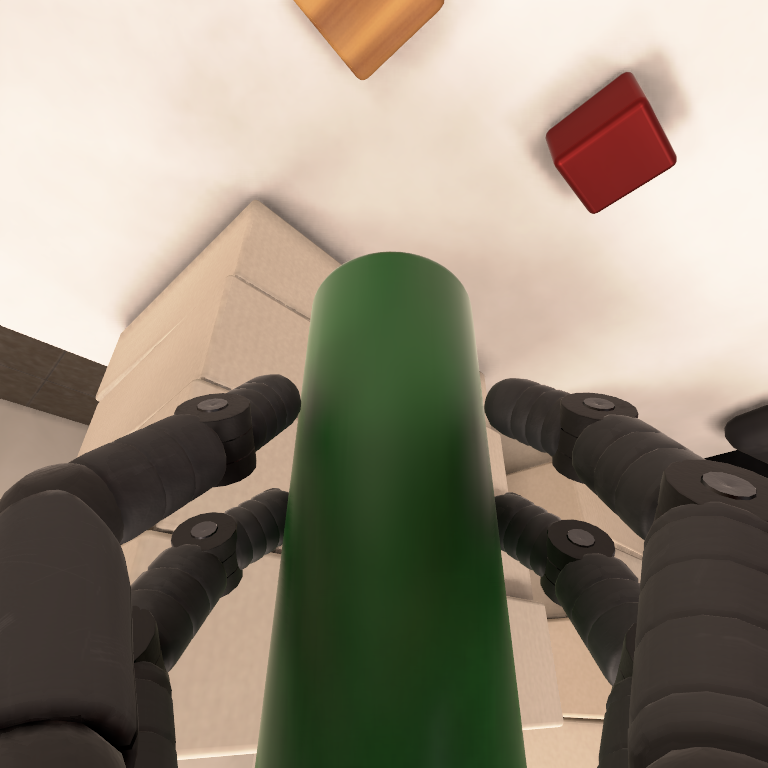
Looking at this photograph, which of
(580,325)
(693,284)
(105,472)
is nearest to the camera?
(105,472)

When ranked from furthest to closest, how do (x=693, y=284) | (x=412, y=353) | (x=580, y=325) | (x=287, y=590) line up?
(x=580, y=325), (x=693, y=284), (x=412, y=353), (x=287, y=590)

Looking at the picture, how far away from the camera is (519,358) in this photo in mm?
831

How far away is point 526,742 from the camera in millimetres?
715

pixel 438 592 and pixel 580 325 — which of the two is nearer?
pixel 438 592

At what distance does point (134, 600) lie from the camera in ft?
0.324

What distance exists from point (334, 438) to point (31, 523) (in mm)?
66

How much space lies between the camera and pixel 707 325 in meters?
0.751

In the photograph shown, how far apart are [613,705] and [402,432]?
66mm

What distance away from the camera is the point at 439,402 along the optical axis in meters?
0.123

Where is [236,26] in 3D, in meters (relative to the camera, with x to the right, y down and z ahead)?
(-0.131, -0.317, 0.413)

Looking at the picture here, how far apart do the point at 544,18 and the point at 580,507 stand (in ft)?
2.248

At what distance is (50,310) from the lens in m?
0.733

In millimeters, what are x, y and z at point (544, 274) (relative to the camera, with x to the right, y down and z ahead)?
(228, -155, 660)

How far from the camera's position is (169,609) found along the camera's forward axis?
0.325ft

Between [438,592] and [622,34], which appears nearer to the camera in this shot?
[438,592]

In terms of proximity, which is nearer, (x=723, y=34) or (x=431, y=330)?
(x=431, y=330)

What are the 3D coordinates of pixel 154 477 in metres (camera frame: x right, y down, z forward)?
(-0.042, 0.017, 0.084)

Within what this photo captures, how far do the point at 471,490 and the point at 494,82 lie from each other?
46.9 centimetres

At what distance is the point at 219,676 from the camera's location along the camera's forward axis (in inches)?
12.37

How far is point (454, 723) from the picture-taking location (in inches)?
3.38

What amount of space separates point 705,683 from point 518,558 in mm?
85

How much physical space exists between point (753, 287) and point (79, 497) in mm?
858
